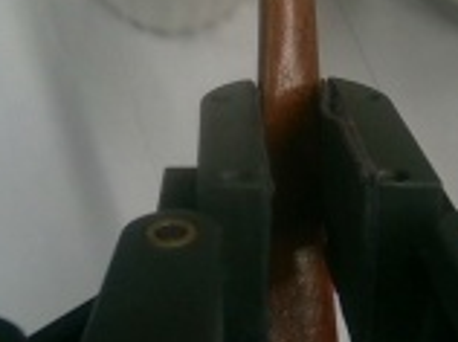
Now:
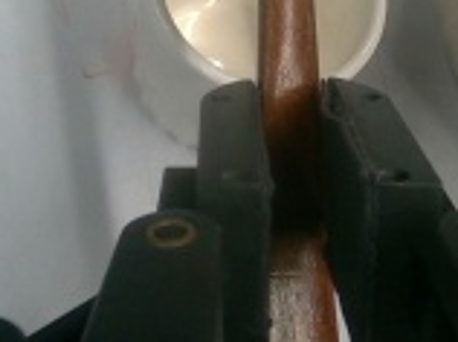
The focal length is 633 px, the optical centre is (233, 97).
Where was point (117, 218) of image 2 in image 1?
[99, 98]
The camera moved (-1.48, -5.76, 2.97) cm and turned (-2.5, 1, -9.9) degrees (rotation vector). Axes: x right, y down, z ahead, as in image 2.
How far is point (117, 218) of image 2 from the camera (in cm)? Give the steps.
Same point in image 1: (99, 98)
Lens distortion: small
Without the rotation = (99, 98) rotated by (2.5, -1, 9.9) degrees = (91, 46)
Parallax in y = 46 - 218 = -172 px
Pixels from centre = 46 - 97 = -51 px
Depth = (focal length × move down - pixels from centre × move ahead) / parallax = (633 × (-5.76) - (-51) × 2.97) / (-172) = (-3646.08 - (-151.47)) / (-172) = -3494.61 / (-172) = 20.3 cm
